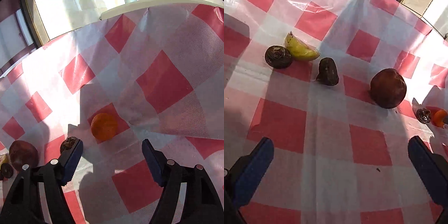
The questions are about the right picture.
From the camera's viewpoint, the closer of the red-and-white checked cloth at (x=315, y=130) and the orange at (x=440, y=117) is the red-and-white checked cloth.
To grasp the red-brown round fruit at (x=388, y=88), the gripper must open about 6.4 cm.
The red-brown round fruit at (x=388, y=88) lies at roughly 25.0 cm from the camera.
